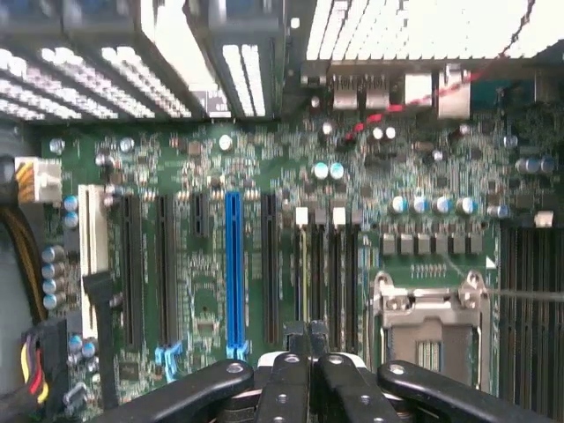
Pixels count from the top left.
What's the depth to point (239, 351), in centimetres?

19.8

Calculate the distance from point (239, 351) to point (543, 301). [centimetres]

18.5

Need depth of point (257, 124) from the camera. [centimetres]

20.5

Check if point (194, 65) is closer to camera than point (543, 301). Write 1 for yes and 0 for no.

1

